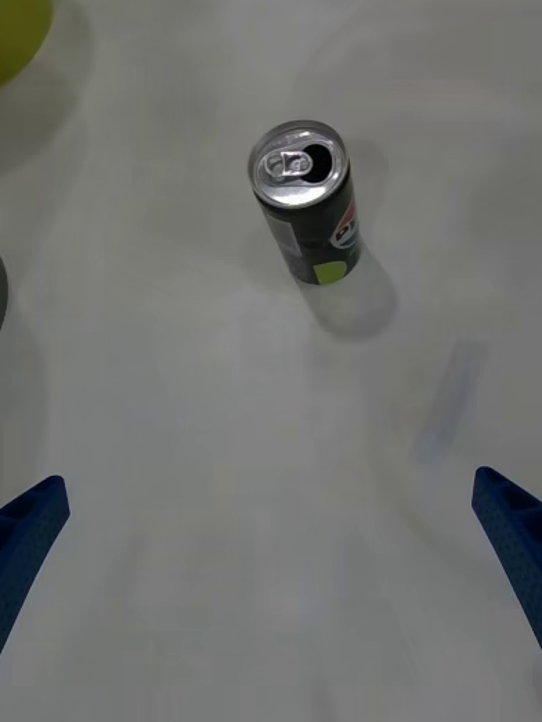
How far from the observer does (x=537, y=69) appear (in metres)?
0.36

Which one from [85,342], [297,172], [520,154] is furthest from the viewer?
[85,342]

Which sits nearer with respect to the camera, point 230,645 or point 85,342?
point 230,645

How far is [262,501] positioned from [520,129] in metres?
0.30

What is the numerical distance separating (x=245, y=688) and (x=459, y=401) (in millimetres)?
200

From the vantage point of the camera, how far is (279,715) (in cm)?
29.9

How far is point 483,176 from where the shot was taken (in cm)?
35.2

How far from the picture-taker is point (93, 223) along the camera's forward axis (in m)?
0.41

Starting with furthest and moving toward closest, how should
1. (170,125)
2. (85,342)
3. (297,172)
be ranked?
(170,125), (85,342), (297,172)

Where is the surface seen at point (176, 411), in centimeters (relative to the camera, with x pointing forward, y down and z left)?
(35.9, 3.3, 6.2)

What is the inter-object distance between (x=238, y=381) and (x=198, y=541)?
0.10 m

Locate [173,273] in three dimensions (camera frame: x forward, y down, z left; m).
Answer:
(0.386, -0.063, 0.069)

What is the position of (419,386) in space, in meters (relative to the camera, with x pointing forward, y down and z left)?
(0.326, 0.015, -0.089)

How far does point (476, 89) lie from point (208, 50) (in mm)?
216

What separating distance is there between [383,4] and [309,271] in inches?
9.58

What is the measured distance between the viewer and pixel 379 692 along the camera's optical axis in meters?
0.29

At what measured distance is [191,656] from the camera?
31.8cm

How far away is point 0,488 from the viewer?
376 mm

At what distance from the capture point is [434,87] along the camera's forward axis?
1.239 ft

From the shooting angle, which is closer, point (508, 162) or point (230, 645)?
point (230, 645)

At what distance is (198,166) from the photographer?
405 mm

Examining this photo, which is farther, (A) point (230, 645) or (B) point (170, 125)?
(B) point (170, 125)

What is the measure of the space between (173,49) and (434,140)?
237 mm
